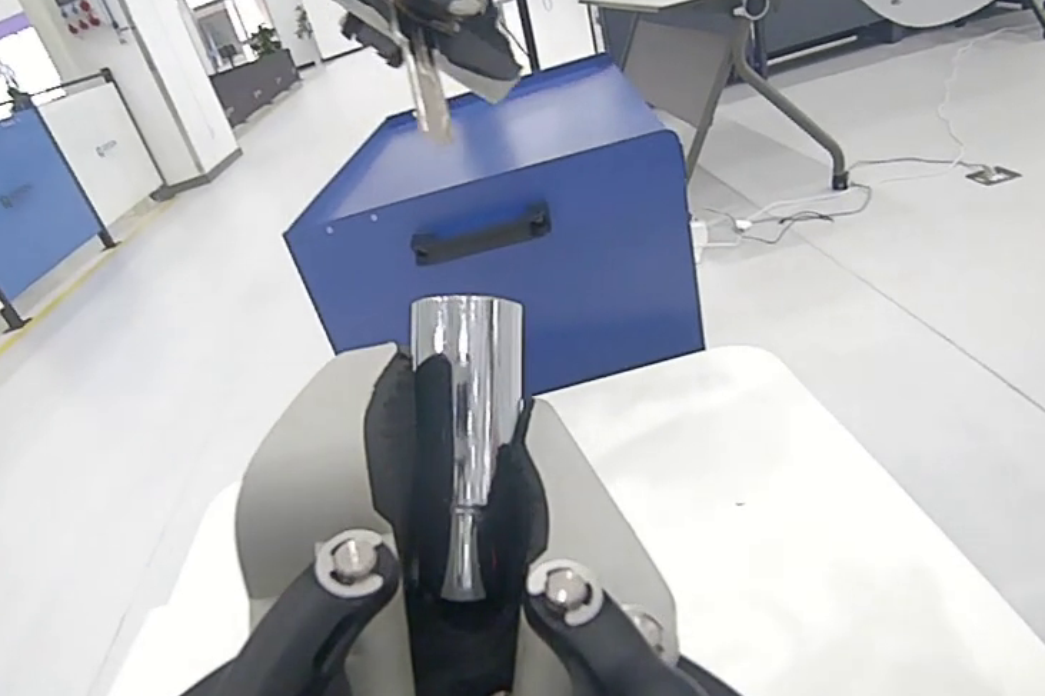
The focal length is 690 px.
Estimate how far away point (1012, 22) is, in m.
3.57
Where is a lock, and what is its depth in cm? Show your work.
Location: (466, 396)
Opposite edges: (466, 296), (466, 600)
Apparent size = 600 - 296 = 304 px
True size ≈ 5.3 cm
Distance from the camera = focal length · true size / apparent size = 690 · 5.3 / 304 = 12.0 cm
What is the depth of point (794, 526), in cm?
48.1
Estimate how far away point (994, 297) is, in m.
1.66
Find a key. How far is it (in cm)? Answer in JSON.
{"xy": [429, 102], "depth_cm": 13.8}
